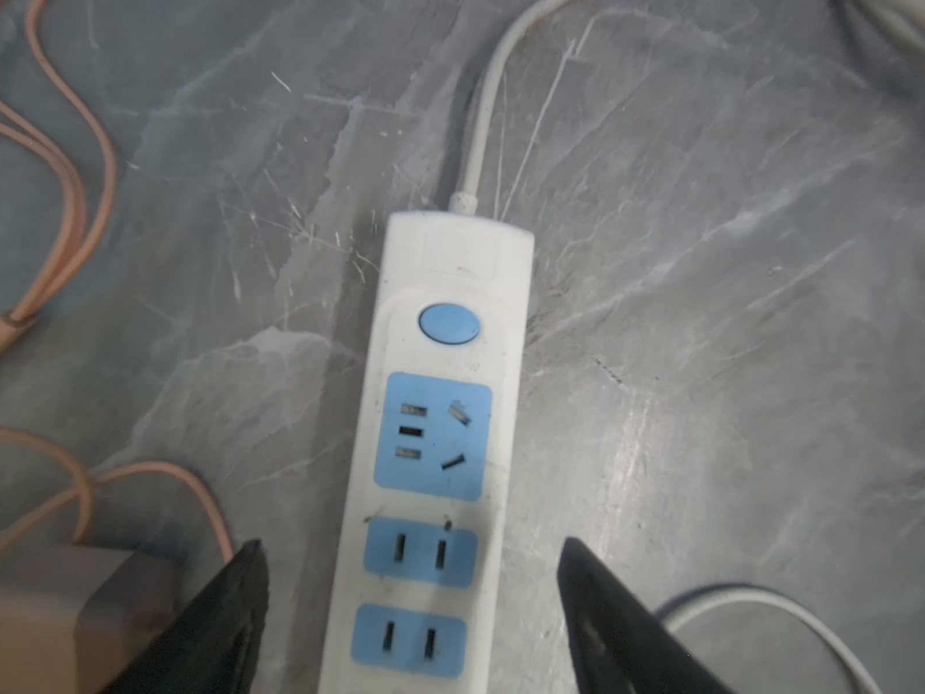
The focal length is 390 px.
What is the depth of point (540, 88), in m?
0.17
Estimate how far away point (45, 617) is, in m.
0.11
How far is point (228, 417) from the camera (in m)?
0.15
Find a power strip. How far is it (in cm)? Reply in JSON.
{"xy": [437, 475], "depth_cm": 12.3}
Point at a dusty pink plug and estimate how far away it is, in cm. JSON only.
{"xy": [53, 606], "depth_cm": 11.4}
